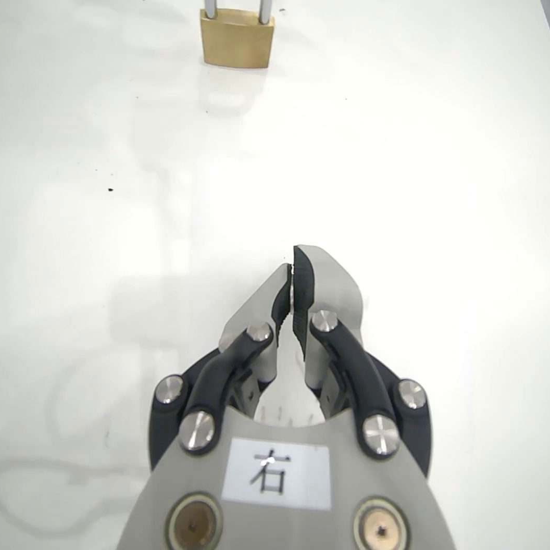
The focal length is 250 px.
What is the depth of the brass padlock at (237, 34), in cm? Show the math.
Physical size ≈ 4.5 cm
Endpoints: (201, 34), (273, 34)
Size in the image = 273 - 201 = 72 px
Depth = focal length · physical size / size in the image = 250 · 4.5 / 72 = 15.6 cm
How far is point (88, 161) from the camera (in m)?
0.143
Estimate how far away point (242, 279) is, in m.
0.152
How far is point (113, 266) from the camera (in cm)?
13.9
